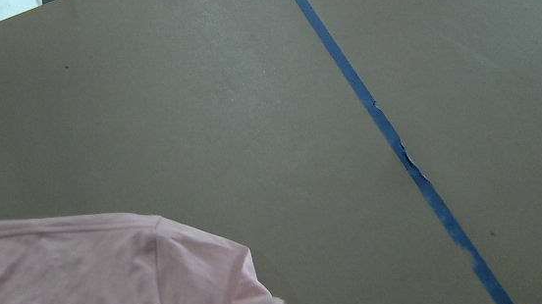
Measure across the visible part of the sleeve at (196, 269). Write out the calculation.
Actual span: about 6.4 cm
Edges: (158, 288), (244, 247)
Span in pixels = sqrt((244 - 158)^2 + (288 - 247)^2) = 95 px
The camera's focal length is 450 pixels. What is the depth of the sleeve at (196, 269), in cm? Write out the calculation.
Distance = focal length * actual span / span in pixels = 450 * 6.4 / 95 = 30.3 cm
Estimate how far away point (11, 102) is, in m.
0.382
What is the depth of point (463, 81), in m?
0.368
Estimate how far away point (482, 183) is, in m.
0.329
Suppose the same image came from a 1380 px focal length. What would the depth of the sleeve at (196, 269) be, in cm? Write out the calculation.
Distance = focal length * actual span / span in pixels = 1380 * 6.4 / 95 = 93.0 cm
